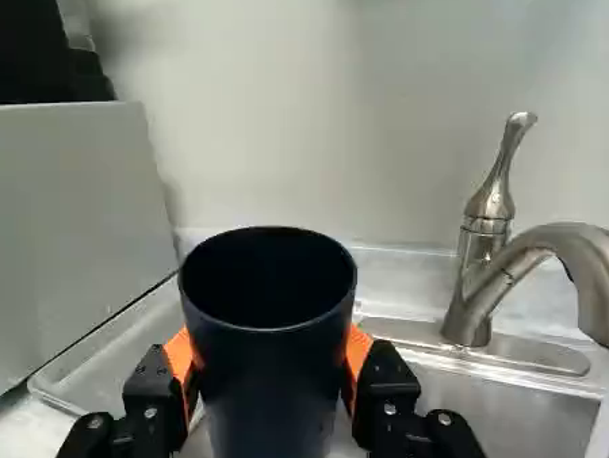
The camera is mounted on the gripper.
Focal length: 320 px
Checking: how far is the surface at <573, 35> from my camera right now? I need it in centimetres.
40.0cm
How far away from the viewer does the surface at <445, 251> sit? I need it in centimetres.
49.4cm
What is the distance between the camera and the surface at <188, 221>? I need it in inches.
24.8in
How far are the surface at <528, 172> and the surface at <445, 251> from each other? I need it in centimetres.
13.5cm
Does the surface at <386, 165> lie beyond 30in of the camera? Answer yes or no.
No
